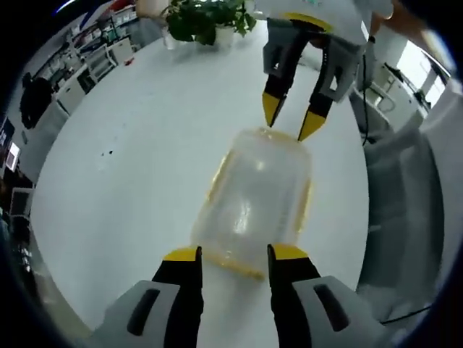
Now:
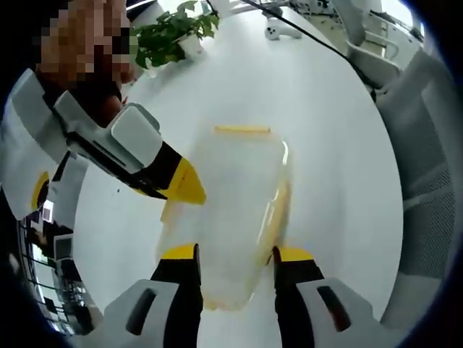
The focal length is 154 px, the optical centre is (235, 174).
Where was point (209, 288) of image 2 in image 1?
[219, 269]
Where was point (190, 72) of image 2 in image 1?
[215, 60]
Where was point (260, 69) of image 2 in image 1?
hidden
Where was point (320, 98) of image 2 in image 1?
[328, 132]
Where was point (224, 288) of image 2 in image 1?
[236, 269]
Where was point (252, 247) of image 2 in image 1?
[266, 233]
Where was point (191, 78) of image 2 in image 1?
[216, 67]
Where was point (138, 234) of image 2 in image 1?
[133, 206]
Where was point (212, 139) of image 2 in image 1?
[237, 133]
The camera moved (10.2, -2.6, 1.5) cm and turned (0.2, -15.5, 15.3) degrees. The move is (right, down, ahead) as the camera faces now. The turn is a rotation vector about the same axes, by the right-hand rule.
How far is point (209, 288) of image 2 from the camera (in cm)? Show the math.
Same point in image 1: (219, 269)
Lens distortion: too large to triangulate
Depth ≈ 17.1 cm
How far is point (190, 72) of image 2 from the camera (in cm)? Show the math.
Same point in image 1: (215, 60)
Lens distortion: too large to triangulate
Depth ≈ 44.6 cm
